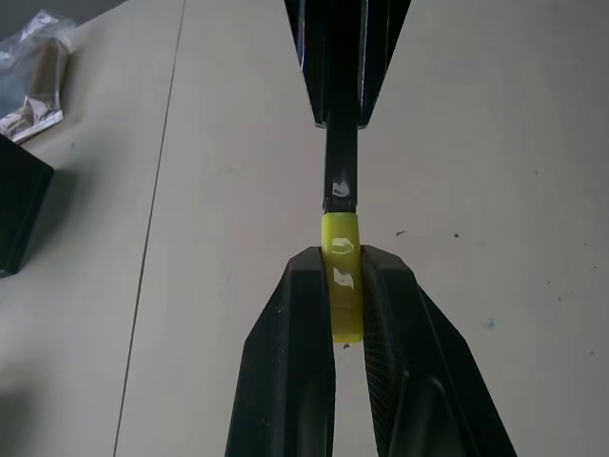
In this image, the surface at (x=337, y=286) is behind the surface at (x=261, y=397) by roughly 31 millimeters.
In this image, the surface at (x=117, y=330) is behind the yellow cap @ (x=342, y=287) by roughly 147 millimeters.
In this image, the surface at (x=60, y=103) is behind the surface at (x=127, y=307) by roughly 184 millimeters.
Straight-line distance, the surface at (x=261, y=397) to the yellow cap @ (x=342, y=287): 37 millimeters.
